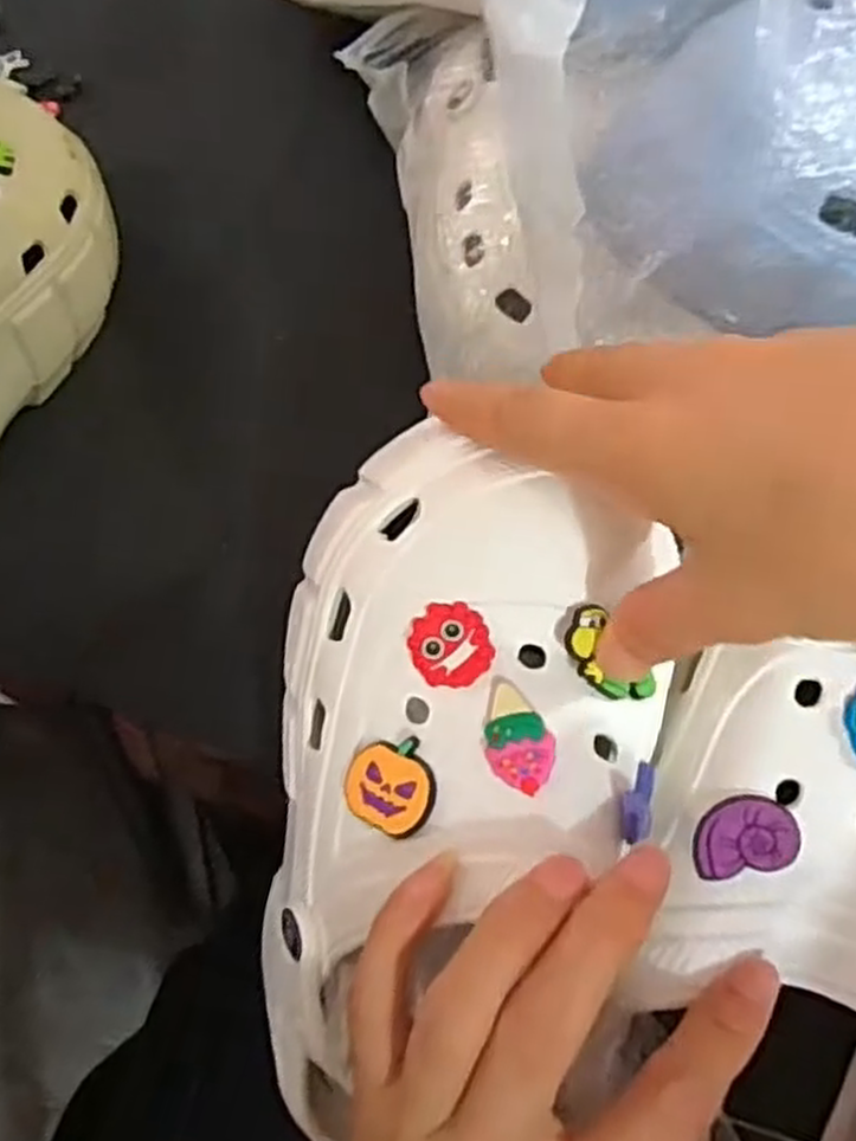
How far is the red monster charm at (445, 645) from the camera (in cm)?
26.0
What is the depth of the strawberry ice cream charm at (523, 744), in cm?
24.9
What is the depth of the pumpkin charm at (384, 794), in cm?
26.2
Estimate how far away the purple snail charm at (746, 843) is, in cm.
24.8
